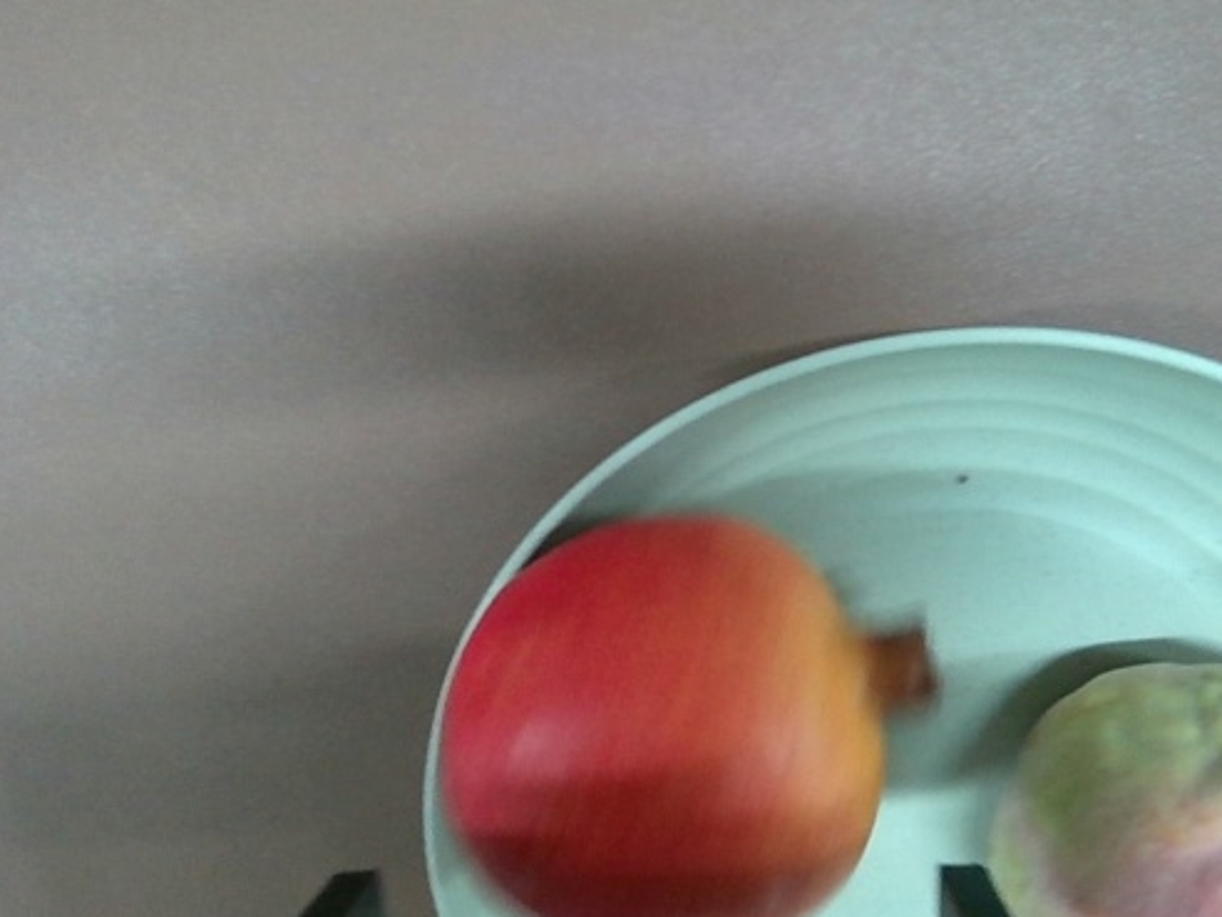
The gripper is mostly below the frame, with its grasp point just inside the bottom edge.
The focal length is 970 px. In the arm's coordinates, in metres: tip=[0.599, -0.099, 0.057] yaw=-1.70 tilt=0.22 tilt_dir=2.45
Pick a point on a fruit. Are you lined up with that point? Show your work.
Fruit: pixel (661, 739)
Spot straight below the gripper: (666, 881)
Offset right in the image ~ -0.001 m
Offset up in the image ~ 0.026 m
Image right, in the arm's axes = (cos(yaw), sin(yaw)) = (cos(-1.70), sin(-1.70)) = (-0.129, -0.992)
Image up, in the arm's axes = (-sin(yaw), cos(yaw)) = (0.992, -0.129)
Move = offset right * image right + offset up * image up = -0.001 * (-0.129, -0.992) + 0.026 * (0.992, -0.129) = (0.026, -0.002) m
Goal = tip + move = (0.599, -0.099) + (0.026, -0.002) = (0.625, -0.101) m
Distance to move = sqrt(0.026**2 + (-0.002)**2) = 0.026 m
Lined up (within 0.02 m)? 0.026 >= 0.02, so no
